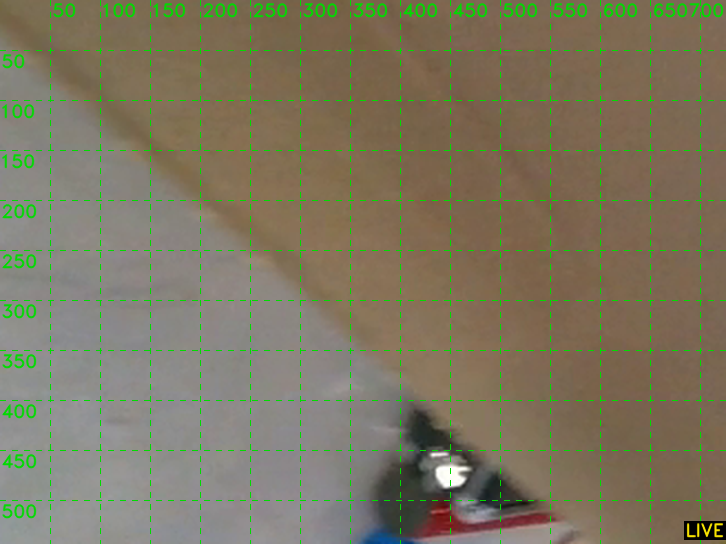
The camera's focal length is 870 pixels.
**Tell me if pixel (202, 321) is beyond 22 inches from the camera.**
No

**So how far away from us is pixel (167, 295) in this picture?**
12.3 inches

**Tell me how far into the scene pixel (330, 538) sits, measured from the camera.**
18.6 inches

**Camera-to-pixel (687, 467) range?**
7.1 inches

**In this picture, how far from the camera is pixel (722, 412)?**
7.4 inches

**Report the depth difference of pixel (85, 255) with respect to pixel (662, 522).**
4.1 inches

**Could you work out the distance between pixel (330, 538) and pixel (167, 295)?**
8.5 inches

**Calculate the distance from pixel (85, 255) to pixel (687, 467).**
7.6 inches

